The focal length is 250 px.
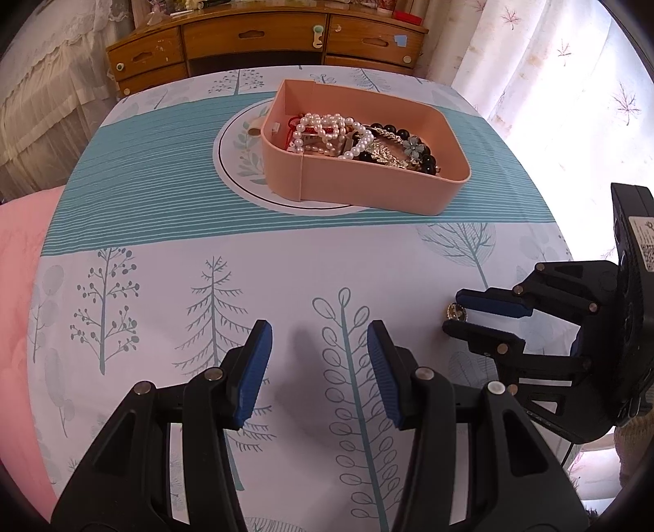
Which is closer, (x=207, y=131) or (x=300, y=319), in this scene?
(x=300, y=319)

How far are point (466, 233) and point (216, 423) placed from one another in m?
0.235

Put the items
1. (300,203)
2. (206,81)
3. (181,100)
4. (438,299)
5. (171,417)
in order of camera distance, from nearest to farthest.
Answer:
(171,417) → (438,299) → (300,203) → (181,100) → (206,81)

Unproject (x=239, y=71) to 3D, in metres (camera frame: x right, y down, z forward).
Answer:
(-0.136, -0.314, 0.323)

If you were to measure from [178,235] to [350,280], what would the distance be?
0.138 meters

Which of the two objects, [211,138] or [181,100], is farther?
[181,100]

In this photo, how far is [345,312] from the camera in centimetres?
16.4

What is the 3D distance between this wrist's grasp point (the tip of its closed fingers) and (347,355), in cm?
3.8

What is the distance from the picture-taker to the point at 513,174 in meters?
0.271

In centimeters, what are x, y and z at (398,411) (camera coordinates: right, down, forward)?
(2.4, 4.8, 6.5)

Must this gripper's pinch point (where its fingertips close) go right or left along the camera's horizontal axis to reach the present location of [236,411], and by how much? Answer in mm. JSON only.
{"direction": "left", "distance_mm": 26}

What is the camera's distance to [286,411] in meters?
0.132

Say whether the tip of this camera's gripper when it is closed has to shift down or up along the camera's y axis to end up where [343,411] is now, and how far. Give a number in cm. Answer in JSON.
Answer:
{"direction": "down", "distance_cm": 6.0}

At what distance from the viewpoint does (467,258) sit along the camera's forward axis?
0.638 ft

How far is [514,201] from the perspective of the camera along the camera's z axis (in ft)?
0.797

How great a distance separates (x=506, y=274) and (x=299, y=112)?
27.8 centimetres

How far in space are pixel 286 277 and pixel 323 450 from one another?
119 millimetres

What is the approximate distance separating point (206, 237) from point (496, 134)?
18.34 inches

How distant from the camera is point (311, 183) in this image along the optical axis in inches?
7.29

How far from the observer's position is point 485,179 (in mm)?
251

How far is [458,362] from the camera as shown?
0.501 feet

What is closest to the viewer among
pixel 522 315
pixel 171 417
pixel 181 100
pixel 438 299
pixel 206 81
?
pixel 171 417

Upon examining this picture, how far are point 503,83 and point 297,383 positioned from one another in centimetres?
73.0

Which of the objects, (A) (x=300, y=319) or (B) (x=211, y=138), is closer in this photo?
(A) (x=300, y=319)

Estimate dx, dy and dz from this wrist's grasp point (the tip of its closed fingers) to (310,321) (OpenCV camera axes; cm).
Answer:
(-0.7, 0.7, 2.9)

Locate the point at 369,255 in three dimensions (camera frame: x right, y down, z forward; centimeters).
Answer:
(3.6, -0.2, 18.5)

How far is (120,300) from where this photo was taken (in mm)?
147
